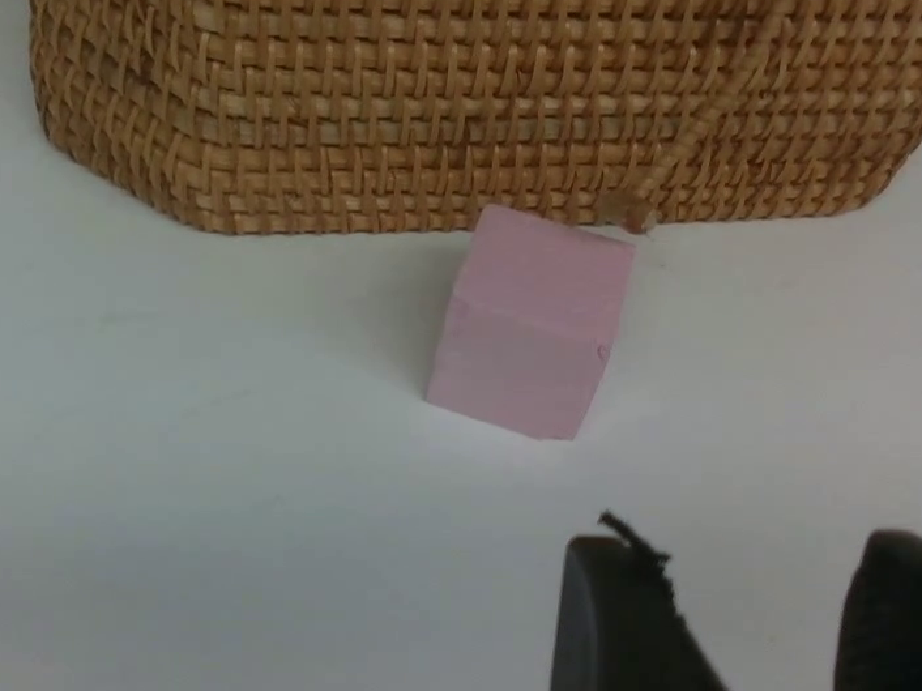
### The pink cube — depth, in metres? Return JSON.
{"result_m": 0.252}

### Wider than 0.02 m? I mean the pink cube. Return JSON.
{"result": true}

